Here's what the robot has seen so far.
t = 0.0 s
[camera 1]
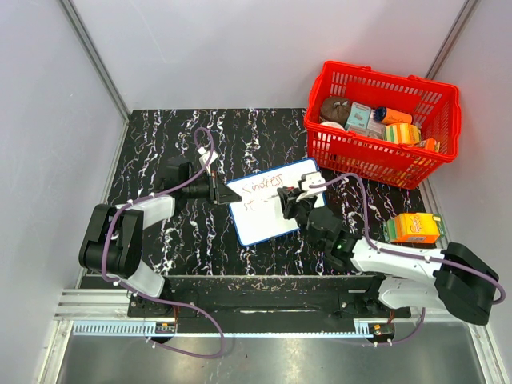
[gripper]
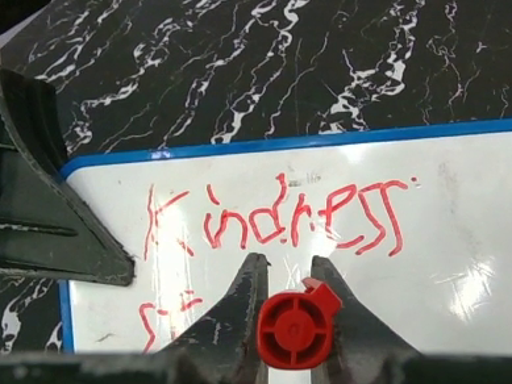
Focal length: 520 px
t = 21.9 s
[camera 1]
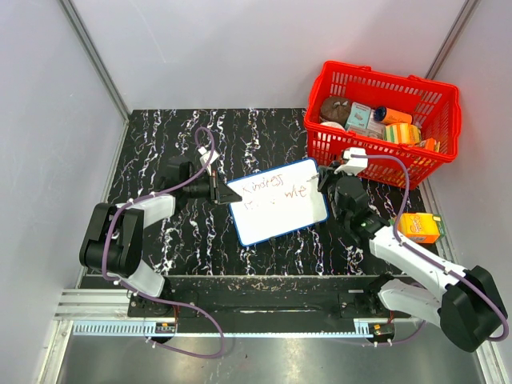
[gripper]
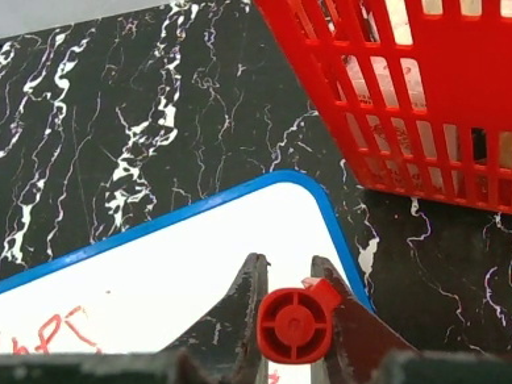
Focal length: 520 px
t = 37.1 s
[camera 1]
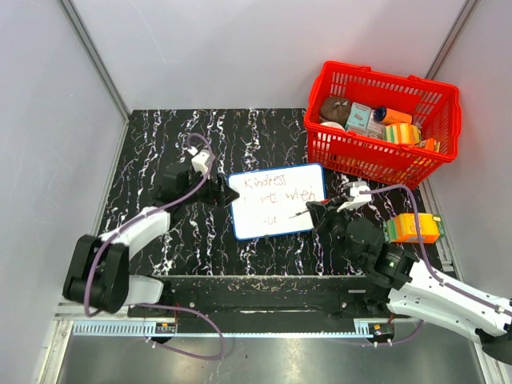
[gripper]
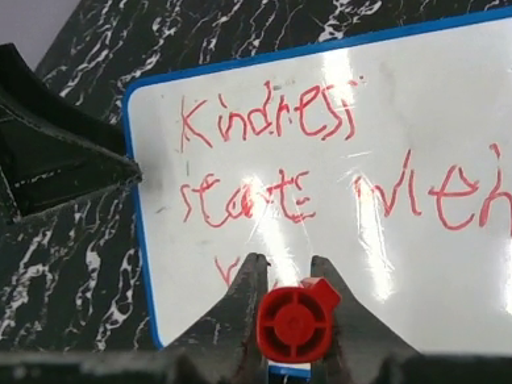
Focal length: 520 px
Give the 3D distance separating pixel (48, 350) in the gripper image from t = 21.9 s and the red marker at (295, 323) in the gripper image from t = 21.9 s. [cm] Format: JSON {"result_cm": 19.9}
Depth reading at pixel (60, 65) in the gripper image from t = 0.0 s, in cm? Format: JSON {"result_cm": 64.7}
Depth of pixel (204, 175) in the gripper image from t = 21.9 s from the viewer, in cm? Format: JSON {"result_cm": 45.6}
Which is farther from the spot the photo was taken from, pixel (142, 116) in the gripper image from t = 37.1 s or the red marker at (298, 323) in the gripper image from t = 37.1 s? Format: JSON {"result": "pixel (142, 116) in the gripper image from t = 37.1 s"}
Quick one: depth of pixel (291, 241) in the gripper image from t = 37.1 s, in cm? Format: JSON {"result_cm": 32.8}
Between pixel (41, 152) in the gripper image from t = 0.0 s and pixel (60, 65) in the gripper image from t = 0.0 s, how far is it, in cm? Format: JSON {"result_cm": 41.8}
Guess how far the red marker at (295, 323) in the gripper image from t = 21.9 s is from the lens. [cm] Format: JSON {"result_cm": 9.5}
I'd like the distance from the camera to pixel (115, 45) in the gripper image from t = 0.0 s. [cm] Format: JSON {"result_cm": 64.6}
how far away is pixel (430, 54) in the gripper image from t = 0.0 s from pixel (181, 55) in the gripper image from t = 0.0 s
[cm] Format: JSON {"result_cm": 27.4}
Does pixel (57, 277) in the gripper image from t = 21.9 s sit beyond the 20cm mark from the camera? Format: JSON {"result": true}
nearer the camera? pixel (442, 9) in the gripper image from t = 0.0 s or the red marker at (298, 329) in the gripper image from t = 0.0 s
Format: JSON {"result": "red marker at (298, 329) in the gripper image from t = 0.0 s"}
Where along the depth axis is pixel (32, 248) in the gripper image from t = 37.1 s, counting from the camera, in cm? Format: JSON {"result_cm": 58.7}
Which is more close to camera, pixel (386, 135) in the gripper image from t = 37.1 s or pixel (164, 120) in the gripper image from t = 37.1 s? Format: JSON {"result": "pixel (386, 135) in the gripper image from t = 37.1 s"}
